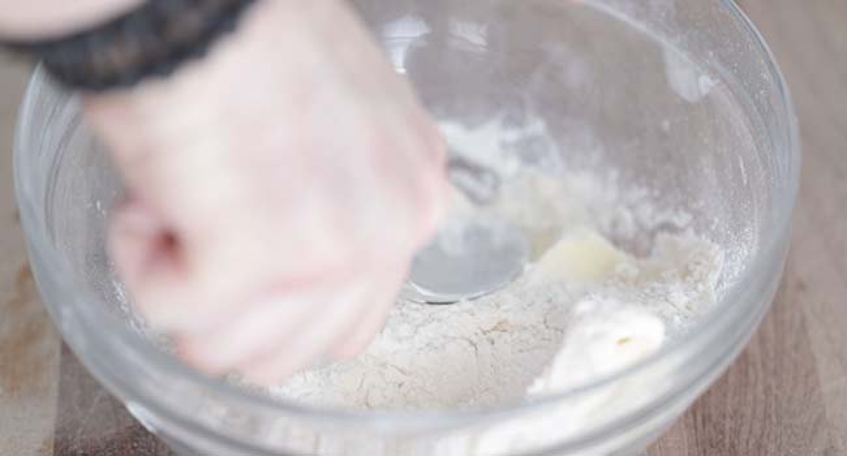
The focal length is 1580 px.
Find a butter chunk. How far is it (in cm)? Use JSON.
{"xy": [577, 259], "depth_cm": 47.7}
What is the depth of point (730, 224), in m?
0.455
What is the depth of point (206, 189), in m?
0.323
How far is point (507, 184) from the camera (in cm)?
52.3
